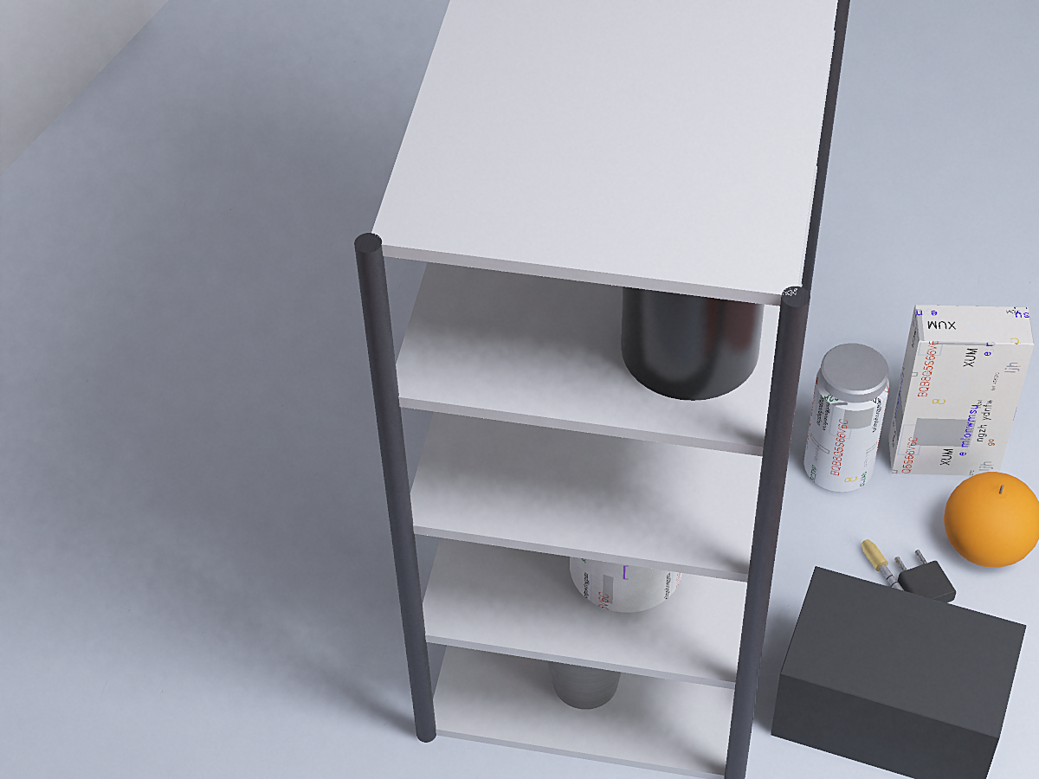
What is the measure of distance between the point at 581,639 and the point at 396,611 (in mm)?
244

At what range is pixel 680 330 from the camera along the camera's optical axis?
1165 millimetres

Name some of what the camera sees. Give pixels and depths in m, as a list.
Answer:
- charger (926, 580): 1.610 m

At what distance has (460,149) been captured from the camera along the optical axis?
3.821 feet

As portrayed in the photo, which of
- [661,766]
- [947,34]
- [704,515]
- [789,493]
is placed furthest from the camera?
[947,34]

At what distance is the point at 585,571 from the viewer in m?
1.42

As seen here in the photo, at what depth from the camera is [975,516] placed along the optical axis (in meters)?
1.59

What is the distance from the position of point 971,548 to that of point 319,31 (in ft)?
3.05

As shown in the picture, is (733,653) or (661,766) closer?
(733,653)

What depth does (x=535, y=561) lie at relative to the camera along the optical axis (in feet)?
4.83

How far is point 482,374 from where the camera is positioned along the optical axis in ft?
4.04

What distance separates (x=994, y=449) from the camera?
1667 millimetres

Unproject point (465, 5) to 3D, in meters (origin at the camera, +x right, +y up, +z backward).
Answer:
(-0.035, 0.247, -1.250)

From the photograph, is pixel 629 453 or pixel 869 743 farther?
pixel 869 743

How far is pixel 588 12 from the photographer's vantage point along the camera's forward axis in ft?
4.08

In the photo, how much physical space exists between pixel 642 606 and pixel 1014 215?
27.34 inches

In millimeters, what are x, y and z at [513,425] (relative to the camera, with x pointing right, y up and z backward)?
(-4, -25, -1381)

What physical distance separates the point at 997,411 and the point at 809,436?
0.16 metres
